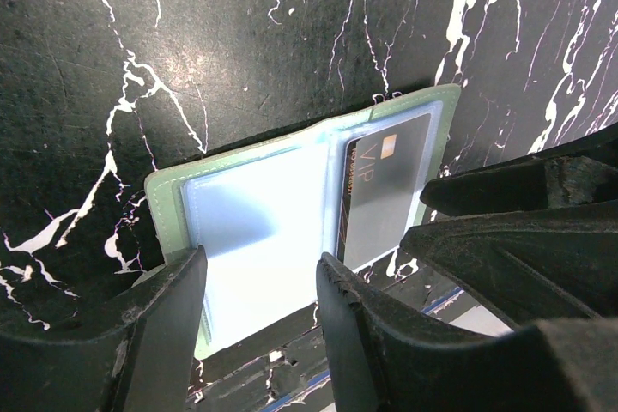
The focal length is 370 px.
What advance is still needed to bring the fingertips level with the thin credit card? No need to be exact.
2 inches.

